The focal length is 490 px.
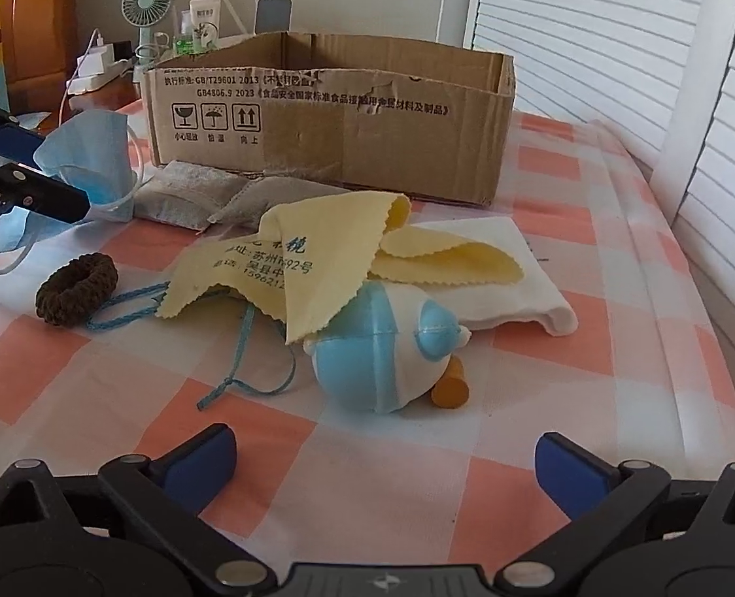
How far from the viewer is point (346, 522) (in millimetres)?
134

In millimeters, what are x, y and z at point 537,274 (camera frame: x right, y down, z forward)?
(81, -12, 223)

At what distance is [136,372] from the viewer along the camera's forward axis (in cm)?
17.9

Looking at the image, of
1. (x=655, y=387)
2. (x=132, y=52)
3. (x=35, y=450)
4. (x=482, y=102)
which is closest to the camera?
(x=35, y=450)

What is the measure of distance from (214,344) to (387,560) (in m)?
0.113

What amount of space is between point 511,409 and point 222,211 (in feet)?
0.622

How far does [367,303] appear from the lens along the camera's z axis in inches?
6.04

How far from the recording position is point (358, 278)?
0.158 metres

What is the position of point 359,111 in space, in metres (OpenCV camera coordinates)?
(-0.006, -0.113, 0.279)

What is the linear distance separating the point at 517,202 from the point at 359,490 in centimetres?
23.8

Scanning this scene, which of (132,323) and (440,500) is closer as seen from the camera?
(440,500)

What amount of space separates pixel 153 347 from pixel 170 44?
87.0 centimetres

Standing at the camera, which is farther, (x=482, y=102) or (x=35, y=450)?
(x=482, y=102)

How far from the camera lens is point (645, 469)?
8.1 centimetres

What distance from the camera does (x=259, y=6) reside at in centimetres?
74.1

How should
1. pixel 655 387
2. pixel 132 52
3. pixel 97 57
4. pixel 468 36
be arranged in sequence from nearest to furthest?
pixel 655 387 < pixel 97 57 < pixel 132 52 < pixel 468 36

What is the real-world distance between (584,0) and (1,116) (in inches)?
26.42

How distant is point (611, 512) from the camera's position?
67mm

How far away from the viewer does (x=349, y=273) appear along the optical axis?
164mm

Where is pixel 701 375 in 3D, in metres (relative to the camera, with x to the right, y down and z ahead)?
(0.158, 0.035, 0.189)

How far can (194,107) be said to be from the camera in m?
0.299

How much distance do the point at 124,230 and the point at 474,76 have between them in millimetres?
377
